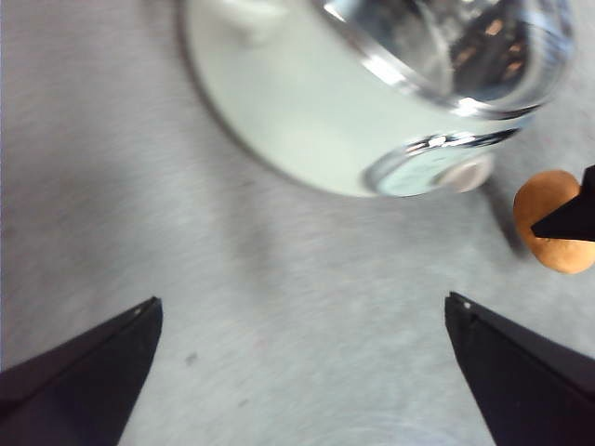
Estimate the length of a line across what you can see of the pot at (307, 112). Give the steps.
Real size ≈ 21.6 cm
Edges: (206, 98), (549, 98)
Size in pixels = 549 - 206 = 343 px
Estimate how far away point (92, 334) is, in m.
0.10
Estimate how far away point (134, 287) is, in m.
0.25
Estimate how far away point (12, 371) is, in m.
0.09
